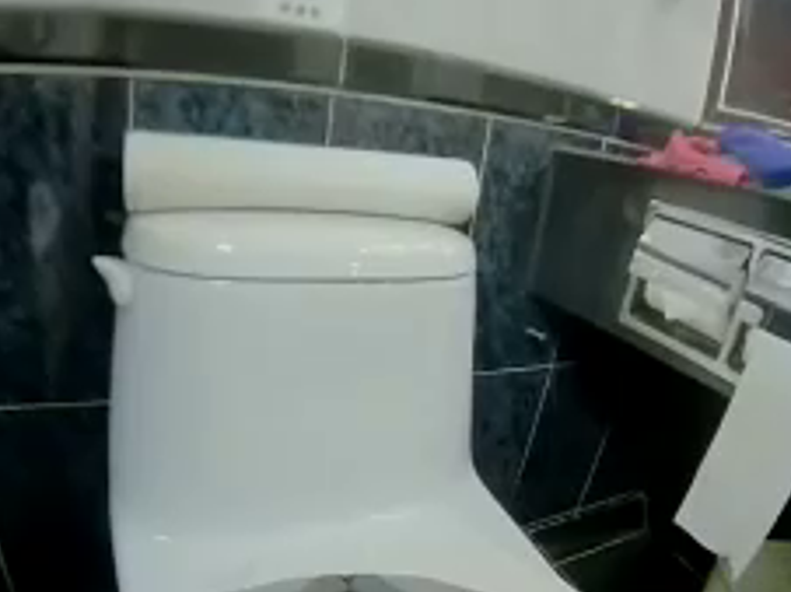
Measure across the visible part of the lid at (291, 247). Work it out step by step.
True size: about 33.8 cm
Edges: (124, 241), (470, 254)
Size in the image = sqrt((470 - 124)^2 + (254 - 241)^2) = 346 px
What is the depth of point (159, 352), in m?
0.464
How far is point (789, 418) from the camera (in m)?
0.426
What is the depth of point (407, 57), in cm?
61.4
